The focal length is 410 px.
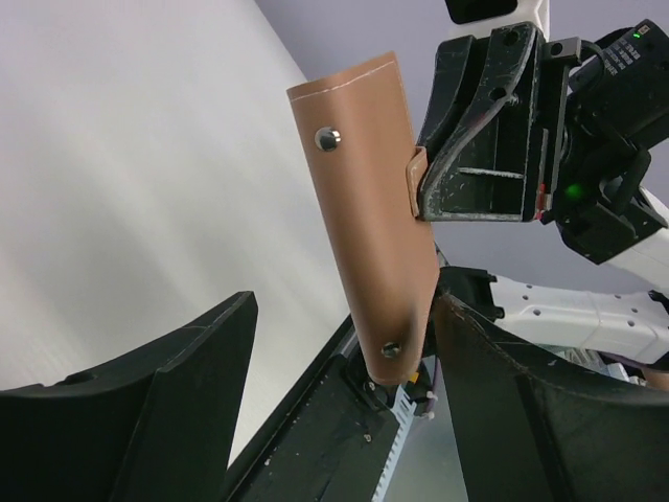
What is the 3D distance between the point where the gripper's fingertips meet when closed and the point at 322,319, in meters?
0.32

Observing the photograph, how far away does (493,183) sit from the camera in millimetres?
218

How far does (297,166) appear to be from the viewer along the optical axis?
56.0 cm

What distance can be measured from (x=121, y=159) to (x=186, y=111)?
0.383 ft

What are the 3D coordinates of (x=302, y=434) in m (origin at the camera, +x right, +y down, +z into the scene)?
(-0.034, 0.167, 0.372)

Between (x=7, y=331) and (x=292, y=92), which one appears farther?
(x=7, y=331)

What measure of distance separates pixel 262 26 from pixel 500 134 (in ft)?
1.91

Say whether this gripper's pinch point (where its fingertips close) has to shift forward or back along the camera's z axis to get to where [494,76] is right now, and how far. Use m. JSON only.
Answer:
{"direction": "forward", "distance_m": 0.054}

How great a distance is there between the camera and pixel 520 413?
0.07 m

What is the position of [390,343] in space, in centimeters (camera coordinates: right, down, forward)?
(1.7, 3.0, 13.5)

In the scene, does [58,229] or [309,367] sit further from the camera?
[309,367]

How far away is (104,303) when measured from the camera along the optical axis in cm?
29.6

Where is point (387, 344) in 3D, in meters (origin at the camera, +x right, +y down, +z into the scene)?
(0.016, 0.031, 0.135)

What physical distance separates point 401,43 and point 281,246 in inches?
16.89

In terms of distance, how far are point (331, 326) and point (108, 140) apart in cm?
29.1

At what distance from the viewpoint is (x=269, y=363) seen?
1.255 feet

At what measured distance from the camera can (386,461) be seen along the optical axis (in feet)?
1.42

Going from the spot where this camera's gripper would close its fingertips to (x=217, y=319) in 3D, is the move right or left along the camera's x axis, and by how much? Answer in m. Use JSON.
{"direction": "left", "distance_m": 0.034}

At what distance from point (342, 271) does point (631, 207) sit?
0.28 m

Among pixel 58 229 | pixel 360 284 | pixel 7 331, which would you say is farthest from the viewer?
pixel 58 229

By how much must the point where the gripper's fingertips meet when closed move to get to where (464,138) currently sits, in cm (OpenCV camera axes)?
(5.7, -7.1, 3.9)

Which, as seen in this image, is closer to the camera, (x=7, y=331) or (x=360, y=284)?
(x=360, y=284)

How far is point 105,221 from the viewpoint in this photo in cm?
32.3

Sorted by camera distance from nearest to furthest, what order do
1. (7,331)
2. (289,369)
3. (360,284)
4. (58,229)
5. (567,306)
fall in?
(360,284), (7,331), (58,229), (289,369), (567,306)

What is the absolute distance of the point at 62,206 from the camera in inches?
11.97

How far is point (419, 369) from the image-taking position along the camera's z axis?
1.851ft

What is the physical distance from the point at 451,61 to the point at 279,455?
324mm
